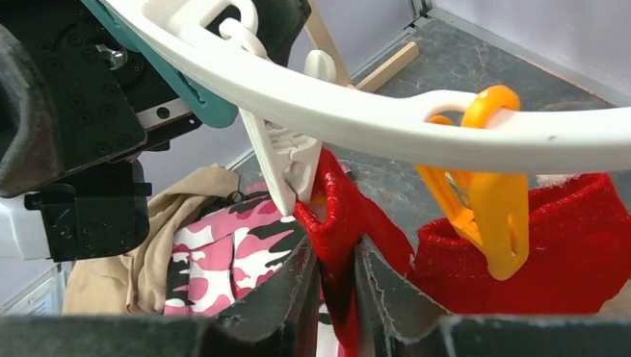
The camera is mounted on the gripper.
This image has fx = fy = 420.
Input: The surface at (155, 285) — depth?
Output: 527 mm
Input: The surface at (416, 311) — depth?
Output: 78 mm
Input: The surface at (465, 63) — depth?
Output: 617 mm
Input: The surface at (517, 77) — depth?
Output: 561 mm
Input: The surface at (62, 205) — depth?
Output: 276 mm
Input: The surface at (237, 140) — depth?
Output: 728 mm
